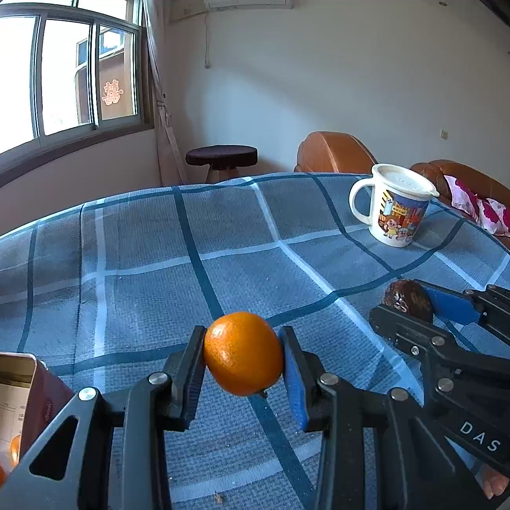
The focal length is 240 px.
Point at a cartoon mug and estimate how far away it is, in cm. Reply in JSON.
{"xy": [403, 193], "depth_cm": 23.7}
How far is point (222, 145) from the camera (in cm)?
212.2
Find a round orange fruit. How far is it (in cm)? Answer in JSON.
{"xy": [243, 358], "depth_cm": 9.3}
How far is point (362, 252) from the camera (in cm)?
28.0
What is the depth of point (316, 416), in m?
0.064
